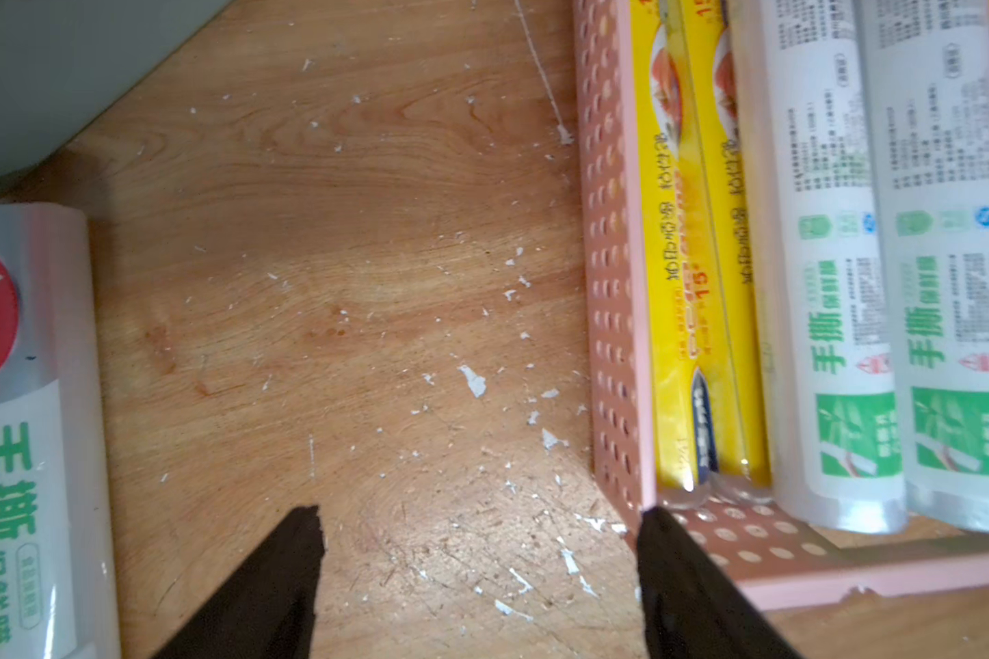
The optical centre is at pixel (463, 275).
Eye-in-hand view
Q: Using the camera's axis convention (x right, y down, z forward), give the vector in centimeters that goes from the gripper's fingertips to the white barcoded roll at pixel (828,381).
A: [14.7, -0.7, 9.4]
